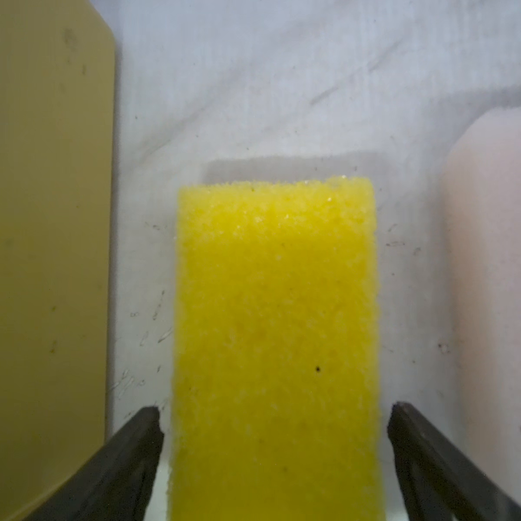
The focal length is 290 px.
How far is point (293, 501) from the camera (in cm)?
8.9
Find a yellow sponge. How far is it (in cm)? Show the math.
Location: (276, 402)
Edge pixels: (174, 353), (377, 348)
Span in pixels = sqrt((377 - 174)**2 + (353 - 348)**2) = 203 px
Actual span ~ 6.5 cm
Depth = focal length * actual span / span in pixels = 290 * 6.5 / 203 = 9.3 cm
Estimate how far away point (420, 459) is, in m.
0.078
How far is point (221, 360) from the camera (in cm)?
9.4
